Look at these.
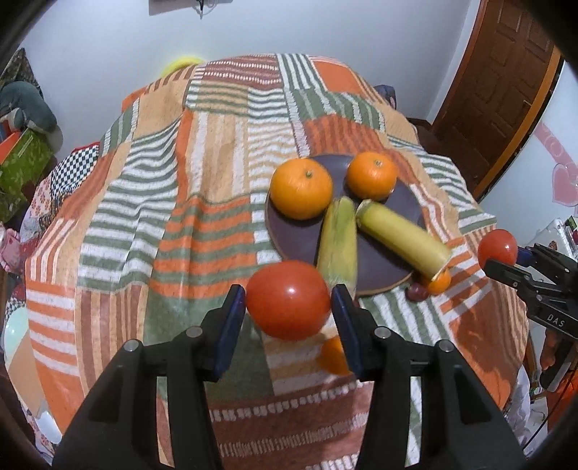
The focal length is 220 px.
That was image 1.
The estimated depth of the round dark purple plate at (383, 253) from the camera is 23 cm.
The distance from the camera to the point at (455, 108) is 134 cm.
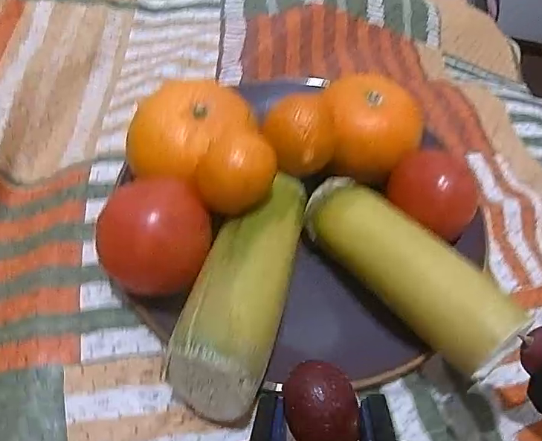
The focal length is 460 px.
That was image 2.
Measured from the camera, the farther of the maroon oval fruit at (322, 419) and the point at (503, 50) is the point at (503, 50).
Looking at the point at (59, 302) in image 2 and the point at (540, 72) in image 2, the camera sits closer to the point at (59, 302) in image 2.
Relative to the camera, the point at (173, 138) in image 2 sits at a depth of 20 cm.
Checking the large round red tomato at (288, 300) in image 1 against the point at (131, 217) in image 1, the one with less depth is the large round red tomato at (288, 300) in image 1.
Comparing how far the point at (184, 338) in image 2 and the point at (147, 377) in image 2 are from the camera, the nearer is the point at (184, 338) in image 2.
